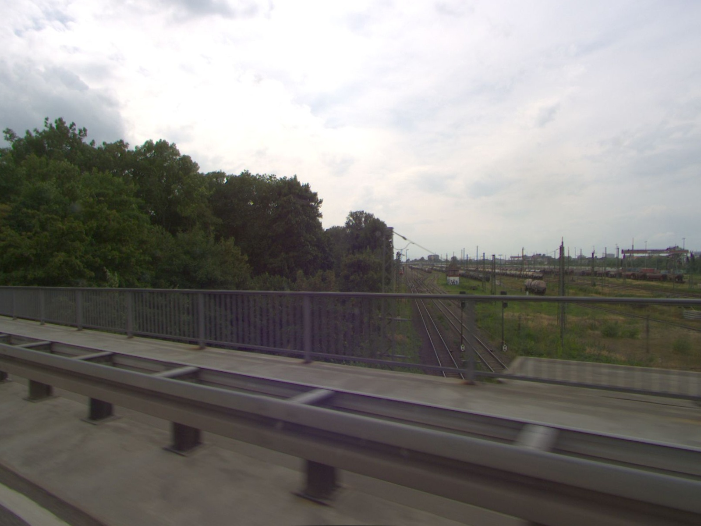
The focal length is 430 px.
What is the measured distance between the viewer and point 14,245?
73.2 feet

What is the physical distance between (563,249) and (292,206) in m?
35.9

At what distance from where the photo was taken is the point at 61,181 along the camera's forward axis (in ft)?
101

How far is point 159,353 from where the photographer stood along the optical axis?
701 centimetres

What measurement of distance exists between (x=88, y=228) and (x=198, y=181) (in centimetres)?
2255

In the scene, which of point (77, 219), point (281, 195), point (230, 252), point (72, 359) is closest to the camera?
point (72, 359)

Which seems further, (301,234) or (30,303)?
(301,234)

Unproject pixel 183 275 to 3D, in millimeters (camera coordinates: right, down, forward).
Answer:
(-13698, 971, 34944)

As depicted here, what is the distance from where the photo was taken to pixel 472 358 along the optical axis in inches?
1616

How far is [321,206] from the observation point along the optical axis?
62.4 m

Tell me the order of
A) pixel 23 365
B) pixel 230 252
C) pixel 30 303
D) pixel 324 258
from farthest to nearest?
pixel 324 258 → pixel 230 252 → pixel 30 303 → pixel 23 365

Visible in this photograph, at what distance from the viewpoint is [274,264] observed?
2118 inches

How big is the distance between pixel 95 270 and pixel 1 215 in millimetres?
5784

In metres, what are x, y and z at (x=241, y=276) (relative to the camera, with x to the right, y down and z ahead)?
(-10.17, 1.23, 39.75)

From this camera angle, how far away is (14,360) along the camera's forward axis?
4.53 m

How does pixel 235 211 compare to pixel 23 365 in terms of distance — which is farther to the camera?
pixel 235 211

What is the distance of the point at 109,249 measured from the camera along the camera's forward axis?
25983mm

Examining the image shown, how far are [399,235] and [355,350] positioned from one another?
1903cm

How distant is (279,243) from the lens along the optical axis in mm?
57650

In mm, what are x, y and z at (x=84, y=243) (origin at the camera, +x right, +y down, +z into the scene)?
(-16061, -1101, 25658)

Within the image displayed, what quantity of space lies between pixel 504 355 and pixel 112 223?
129 ft

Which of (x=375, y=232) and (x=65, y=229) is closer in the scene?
(x=65, y=229)

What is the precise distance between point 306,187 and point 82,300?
4983 centimetres
